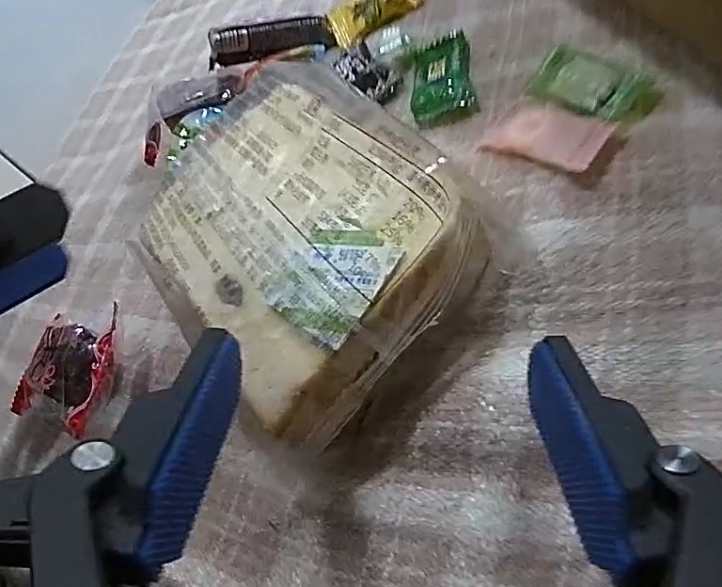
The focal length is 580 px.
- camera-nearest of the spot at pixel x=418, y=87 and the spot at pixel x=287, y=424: The spot at pixel x=287, y=424.
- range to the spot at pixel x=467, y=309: 160mm.
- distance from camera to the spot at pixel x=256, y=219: 161mm.
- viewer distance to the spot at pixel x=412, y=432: 150mm.
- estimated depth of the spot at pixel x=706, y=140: 142mm.
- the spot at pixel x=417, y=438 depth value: 149mm.
